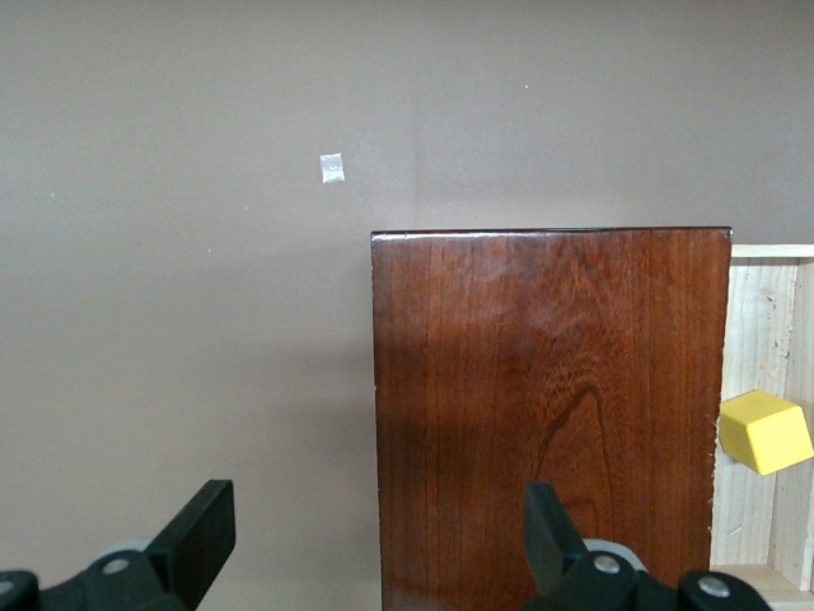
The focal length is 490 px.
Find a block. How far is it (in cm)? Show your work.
Pixel: (766, 432)
Edge pixels: (750, 393), (776, 471)
Size in the image = √((776 - 750)² + (471 - 393)²) = 82 px
Real size ≈ 6.9 cm
Distance = focal length · real size / size in the image = 490 · 6.9 / 82 = 41.2 cm
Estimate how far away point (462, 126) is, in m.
0.541
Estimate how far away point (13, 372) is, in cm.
57.6
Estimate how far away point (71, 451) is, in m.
0.590
